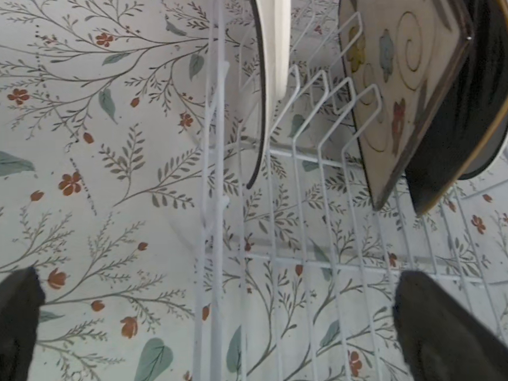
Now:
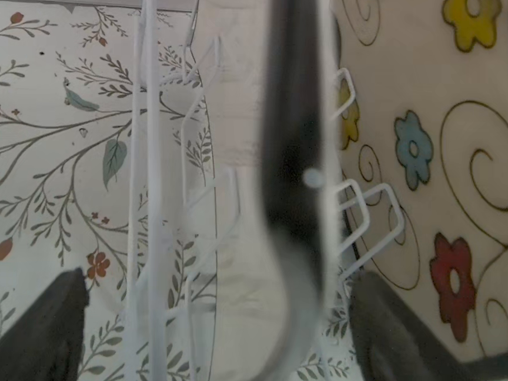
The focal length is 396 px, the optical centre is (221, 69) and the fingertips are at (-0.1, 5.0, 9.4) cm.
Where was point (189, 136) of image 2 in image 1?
[245, 58]
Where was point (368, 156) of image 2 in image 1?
[368, 70]
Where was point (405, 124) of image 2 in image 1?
[384, 39]
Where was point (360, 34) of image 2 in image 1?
out of view
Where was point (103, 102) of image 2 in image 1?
[189, 31]
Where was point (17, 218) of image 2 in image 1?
[141, 88]
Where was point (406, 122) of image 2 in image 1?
[384, 37]
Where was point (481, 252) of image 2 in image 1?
[408, 100]
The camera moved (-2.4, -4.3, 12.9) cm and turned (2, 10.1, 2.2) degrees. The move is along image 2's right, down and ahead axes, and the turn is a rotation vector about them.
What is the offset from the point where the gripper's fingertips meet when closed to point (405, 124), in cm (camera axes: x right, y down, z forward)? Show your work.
Match in image 1: (384, 39)
Lens distortion: small
Without the rotation = (384, 39) rotated by (-2, -10.1, -2.2) degrees = (306, 50)
Shift in x = 306 - 405 = -99 px
Pixels from centre = 306 - 221 = 85 px
Depth = (focal length · move right - pixels from centre · move ahead) / shift = (396 · (-2.4) - 85 · 12.9) / (-99) = (-950.4 - 1096.5) / (-99) = -2046.9 / (-99) = 20.7 cm
Right of the camera ≈ 9.6 cm
Down from the camera ≈ 2.7 cm
Offset = (right, down, depth) - fingertips = (9.6, 2.7, 20.7) - (-0.1, 5.0, 9.4) = (9.7, -2.3, 11.3) cm
Between the fingers? no
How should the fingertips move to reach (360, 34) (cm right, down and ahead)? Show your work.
Match in image 1: out of view, so can't triangulate
Estimated depth ≈ 24.7 cm
Right of the camera ≈ 8.7 cm
Down from the camera ≈ -2.0 cm
Offset = (right, down, depth) - fingertips = (8.7, -2.0, 24.7) - (-0.1, 5.0, 9.4) = (8.8, -7.0, 15.3) cm
Between the fingers? no
